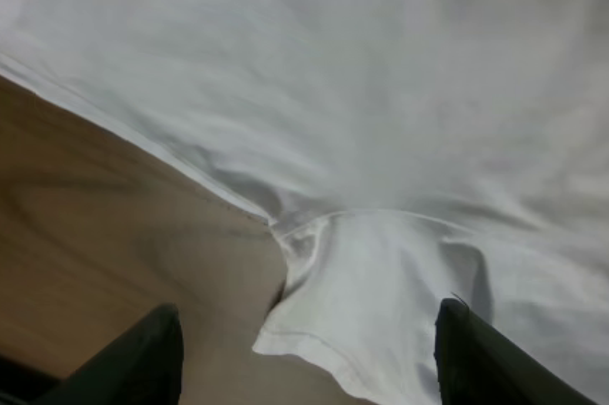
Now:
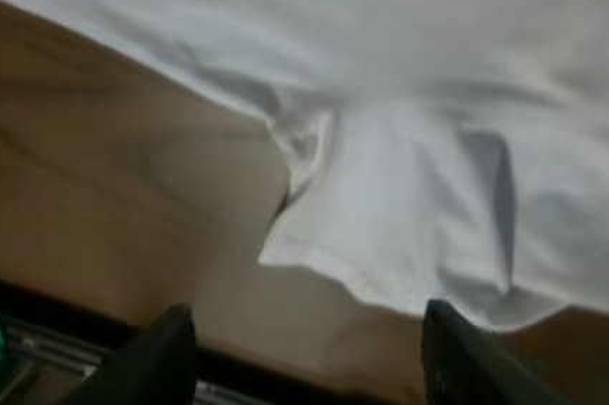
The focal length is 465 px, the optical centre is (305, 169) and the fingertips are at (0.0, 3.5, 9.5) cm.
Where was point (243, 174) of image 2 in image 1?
[243, 267]
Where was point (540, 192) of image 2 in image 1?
[515, 301]
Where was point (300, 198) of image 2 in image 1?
[295, 292]
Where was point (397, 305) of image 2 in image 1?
[383, 400]
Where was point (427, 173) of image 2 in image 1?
[410, 278]
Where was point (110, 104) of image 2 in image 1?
[129, 199]
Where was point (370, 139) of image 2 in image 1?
[361, 243]
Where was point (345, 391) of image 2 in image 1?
out of view
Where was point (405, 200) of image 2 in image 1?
[391, 301]
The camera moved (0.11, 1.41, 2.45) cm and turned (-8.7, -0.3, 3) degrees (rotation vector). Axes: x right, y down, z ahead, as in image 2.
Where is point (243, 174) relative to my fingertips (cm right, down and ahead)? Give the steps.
In image 1: (243, 267)
Lens distortion: small
With the camera's turn undone = (243, 267) rotated by (8.7, 0.3, -3) degrees = (250, 198)
Shift in y = 198 - 174 = 24 px
Pixels from centre = 198 - 169 = 29 px
Depth = (focal length · move down - pixels from centre · move ahead) / shift = (465 · 1.41 - 29 · 2.45) / 24 = (655.65 - 71.05) / 24 = 584.6 / 24 = 24.4 cm
Right of the camera = (x - centre x) · depth / focal length = (243 - 305) · 24.4 / 465 = -3.3 cm
Down from the camera = (y - centre y) · depth / focal length = (174 - 169) · 24.4 / 465 = 0.3 cm
Offset = (right, down, depth) - fingertips = (-3.3, 0.3, 24.4) - (0.0, 3.5, 9.5) = (-3.3, -3.2, 14.9) cm
Would closing now pinch that exact spot? no
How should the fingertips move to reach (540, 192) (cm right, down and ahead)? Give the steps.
In image 1: (515, 301)
Lens distortion: small
With the camera's turn undone = (515, 301) rotated by (8.7, 0.3, -3) degrees = (516, 217)
Shift in y = 217 - 192 = 25 px
Pixels from centre = 217 - 169 = 48 px
Depth = (focal length · move down - pixels from centre · move ahead) / shift = (465 · 1.41 - 48 · 2.45) / 25 = (655.65 - 117.6) / 25 = 538.05 / 25 = 21.5 cm
Right of the camera = (x - centre x) · depth / focal length = (540 - 305) · 21.5 / 465 = 10.9 cm
Down from the camera = (y - centre y) · depth / focal length = (192 - 169) · 21.5 / 465 = 1.1 cm
Offset = (right, down, depth) - fingertips = (10.9, 1.1, 21.5) - (0.0, 3.5, 9.5) = (10.9, -2.4, 12.0) cm
Would closing now pinch that exact spot? no
